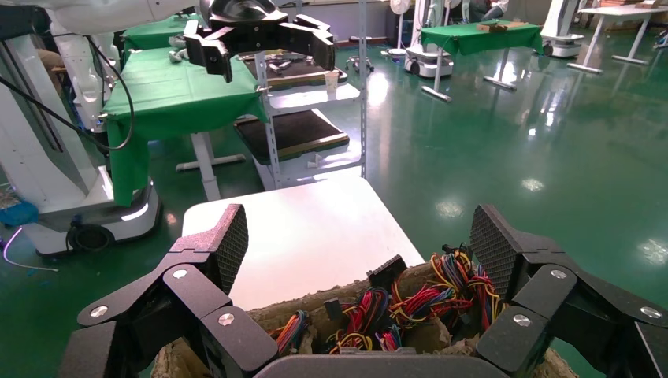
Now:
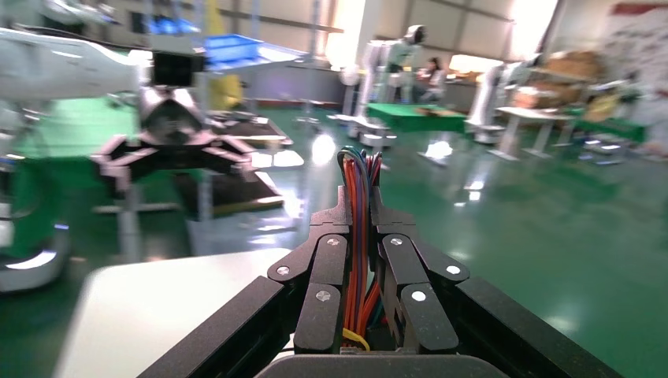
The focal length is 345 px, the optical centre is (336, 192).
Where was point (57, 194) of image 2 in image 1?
[143, 149]
